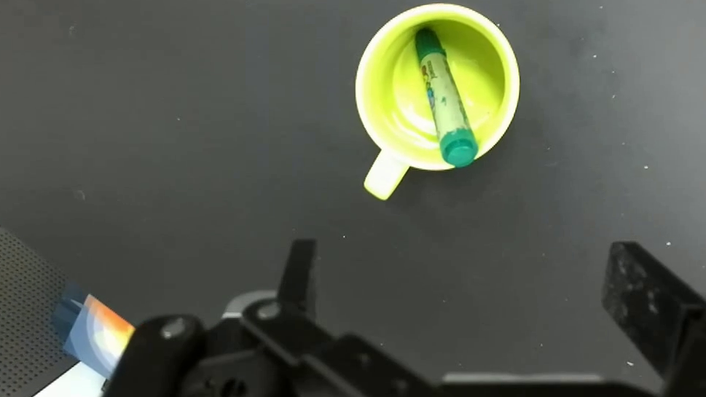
depth reading for the marker at (446, 97) = 29 cm.
the marker at (446, 97) ↔ the surface at (33, 280) distance = 91 cm.
range to the surface at (395, 32) = 29 cm.
the surface at (637, 369) range from camera = 39 cm.
nearer item, the surface at (428, 178) vs the surface at (75, 383) = The surface at (428, 178).
